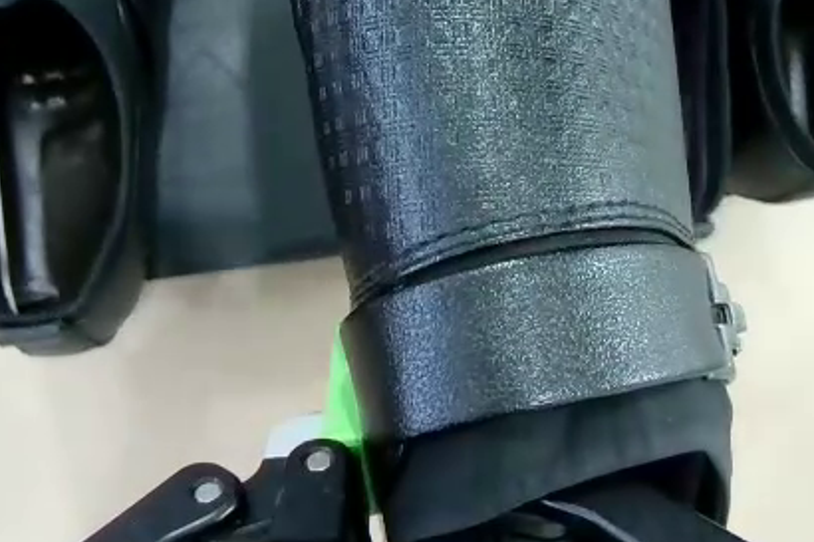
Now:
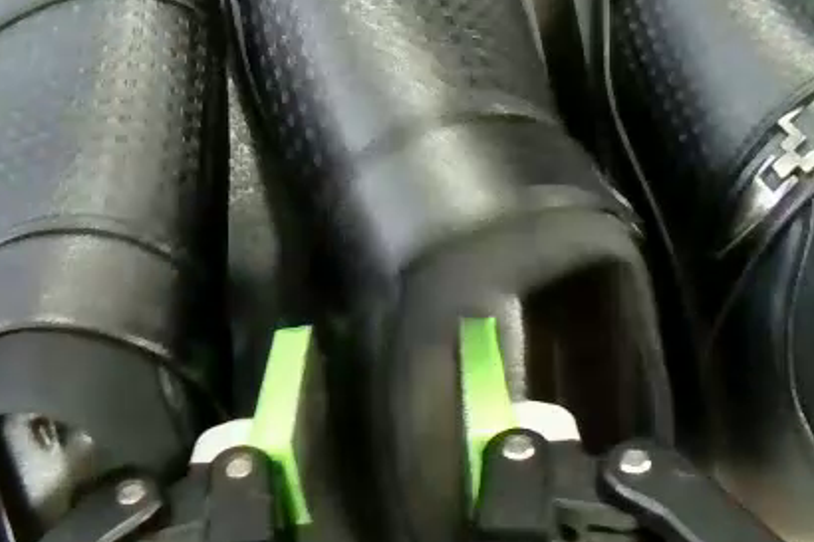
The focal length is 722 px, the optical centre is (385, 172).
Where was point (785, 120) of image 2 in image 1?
out of view
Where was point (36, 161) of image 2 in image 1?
out of view
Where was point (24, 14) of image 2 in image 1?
out of view
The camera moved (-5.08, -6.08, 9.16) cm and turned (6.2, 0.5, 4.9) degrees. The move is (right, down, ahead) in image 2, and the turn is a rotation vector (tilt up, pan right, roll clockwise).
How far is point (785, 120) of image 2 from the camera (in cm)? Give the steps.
Match in image 1: out of view, so can't triangulate
Estimated depth ≈ 17.9 cm
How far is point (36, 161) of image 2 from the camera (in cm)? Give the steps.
Match in image 1: out of view, so can't triangulate
Estimated depth ≈ 14.6 cm
